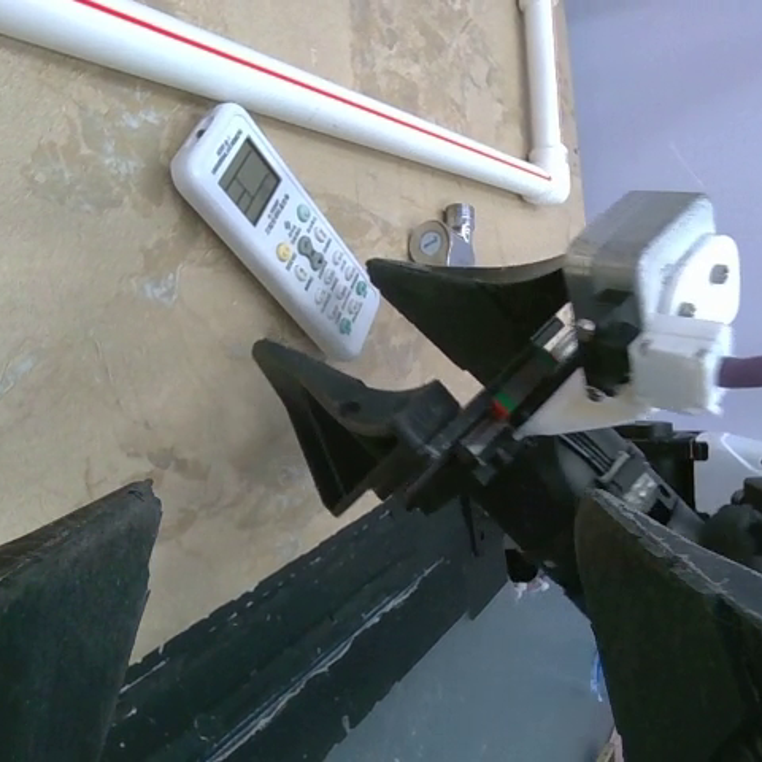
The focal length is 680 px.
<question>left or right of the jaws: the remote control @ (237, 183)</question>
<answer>Left, I think.</answer>
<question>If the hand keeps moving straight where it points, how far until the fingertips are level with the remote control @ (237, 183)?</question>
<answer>It's 6.8 in.</answer>
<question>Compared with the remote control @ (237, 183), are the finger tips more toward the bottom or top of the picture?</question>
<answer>The finger tips are closer to the bottom edge than the remote control @ (237, 183).</answer>
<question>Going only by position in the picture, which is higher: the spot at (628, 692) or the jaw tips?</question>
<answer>In the picture, the jaw tips appear higher than the spot at (628, 692).</answer>
